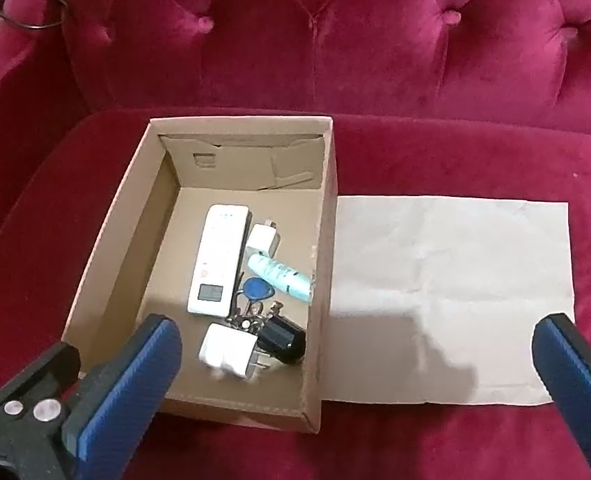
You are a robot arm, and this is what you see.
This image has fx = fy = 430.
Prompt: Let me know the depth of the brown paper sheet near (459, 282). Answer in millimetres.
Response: 436 mm

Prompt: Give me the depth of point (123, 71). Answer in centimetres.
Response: 66.3 cm

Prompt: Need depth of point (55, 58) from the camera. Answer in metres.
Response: 0.628 m

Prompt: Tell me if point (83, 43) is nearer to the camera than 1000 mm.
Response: yes

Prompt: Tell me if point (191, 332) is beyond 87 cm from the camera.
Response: no

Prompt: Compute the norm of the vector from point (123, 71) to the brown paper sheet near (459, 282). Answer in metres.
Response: 0.624 m

